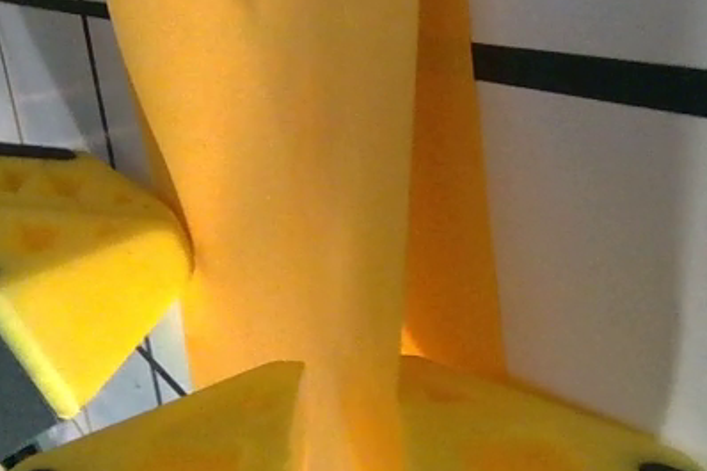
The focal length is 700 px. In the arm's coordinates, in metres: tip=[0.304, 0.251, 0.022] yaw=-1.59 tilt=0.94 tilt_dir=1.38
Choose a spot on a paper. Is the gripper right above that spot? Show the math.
Paper: at (274, 20)
Spot straight below the gripper: (373, 378)
Error right in the image ≈ -0.022 m
Error up in the image ≈ 0.047 m
Image right, in the arm's axes = (cos(yaw), sin(yaw)) = (cos(-1.59), sin(-1.59)) = (-0.019, -1.000)
Image up, in the arm's axes = (-sin(yaw), cos(yaw)) = (1.000, -0.019)
Move = error right × image right + error up × image up = -0.022 × (-0.019, -1.000) + 0.047 × (1.000, -0.019) = (0.047, 0.021) m
Goal = tip + move = (0.304, 0.251) + (0.047, 0.021) = (0.351, 0.272) m
Length of the move = √(0.047² + 0.021²) = 0.051 m
Lined up (within 0.02 m)? 0.051 ≥ 0.02, so no
